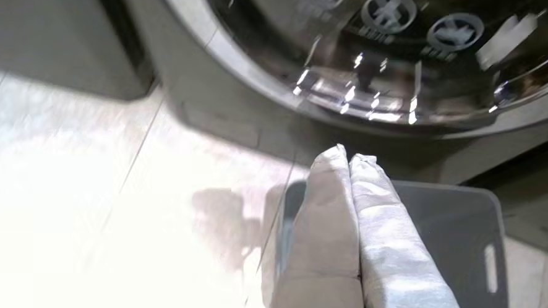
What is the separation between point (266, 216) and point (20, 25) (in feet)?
1.85

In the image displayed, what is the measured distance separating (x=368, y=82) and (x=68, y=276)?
2.329 feet

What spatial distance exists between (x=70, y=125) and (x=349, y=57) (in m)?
0.70

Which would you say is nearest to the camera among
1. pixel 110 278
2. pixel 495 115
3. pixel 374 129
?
pixel 495 115

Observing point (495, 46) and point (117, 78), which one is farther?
point (117, 78)

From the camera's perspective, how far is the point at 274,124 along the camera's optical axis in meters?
0.77

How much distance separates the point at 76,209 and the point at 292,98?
55.7 cm

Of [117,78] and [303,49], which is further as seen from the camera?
[117,78]

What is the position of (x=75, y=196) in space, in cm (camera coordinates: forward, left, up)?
(89.9, 42.1, -9.2)

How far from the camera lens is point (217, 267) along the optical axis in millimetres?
869

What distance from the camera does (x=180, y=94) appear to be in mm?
787

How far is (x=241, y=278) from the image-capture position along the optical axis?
2.837ft

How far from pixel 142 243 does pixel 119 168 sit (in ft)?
0.58

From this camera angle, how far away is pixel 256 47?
556 mm

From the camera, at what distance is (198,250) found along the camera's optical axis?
87.8 cm

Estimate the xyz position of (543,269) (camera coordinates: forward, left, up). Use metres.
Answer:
(0.924, -0.669, -0.286)

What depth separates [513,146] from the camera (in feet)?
1.98

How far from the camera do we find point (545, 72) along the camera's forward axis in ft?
1.40

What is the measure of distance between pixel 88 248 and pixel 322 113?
577mm

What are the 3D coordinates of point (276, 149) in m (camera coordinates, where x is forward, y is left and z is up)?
(0.894, -0.008, 0.009)

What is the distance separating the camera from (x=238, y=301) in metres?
0.85

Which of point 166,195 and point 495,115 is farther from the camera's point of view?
point 166,195

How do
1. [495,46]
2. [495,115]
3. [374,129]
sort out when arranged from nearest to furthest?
[495,46]
[495,115]
[374,129]
